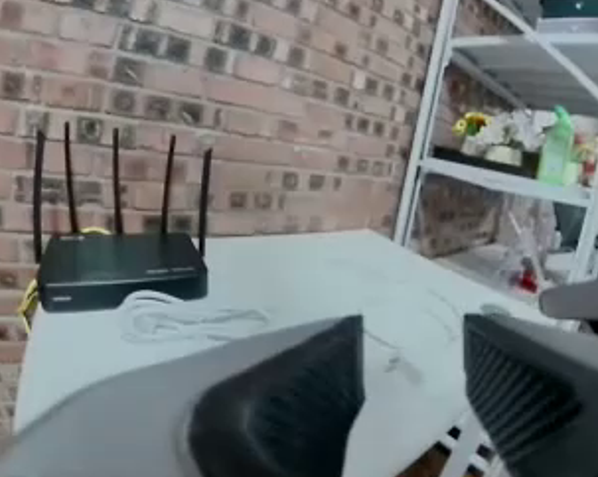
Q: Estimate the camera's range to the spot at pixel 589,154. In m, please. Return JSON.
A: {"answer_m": 0.632}
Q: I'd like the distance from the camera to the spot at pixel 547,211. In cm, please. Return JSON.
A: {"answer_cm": 168.7}
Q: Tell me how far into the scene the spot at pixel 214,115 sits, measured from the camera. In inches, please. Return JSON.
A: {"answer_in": 24.3}
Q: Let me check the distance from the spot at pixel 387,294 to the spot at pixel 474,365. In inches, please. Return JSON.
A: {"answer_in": 19.4}
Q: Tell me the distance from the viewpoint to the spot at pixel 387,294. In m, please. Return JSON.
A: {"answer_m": 0.563}
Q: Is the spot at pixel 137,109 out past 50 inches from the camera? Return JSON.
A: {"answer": false}
